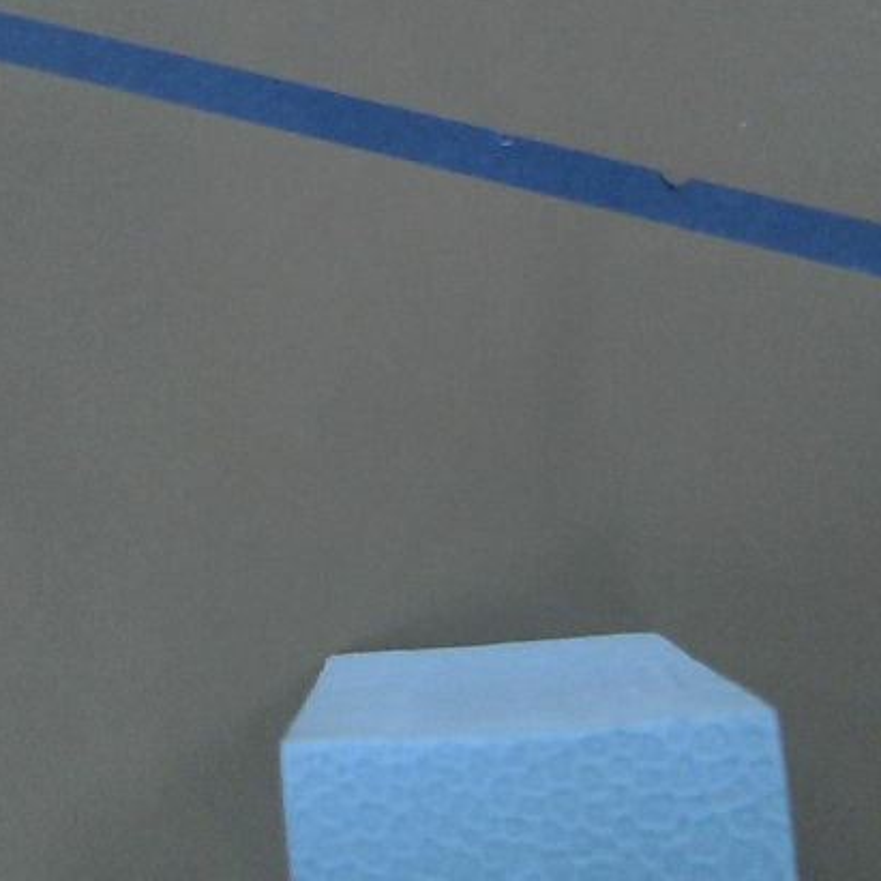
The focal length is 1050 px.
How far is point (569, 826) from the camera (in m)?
0.13
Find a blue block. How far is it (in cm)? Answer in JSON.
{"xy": [575, 757], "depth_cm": 12.8}
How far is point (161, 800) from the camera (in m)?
0.19
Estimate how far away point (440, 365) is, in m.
0.20
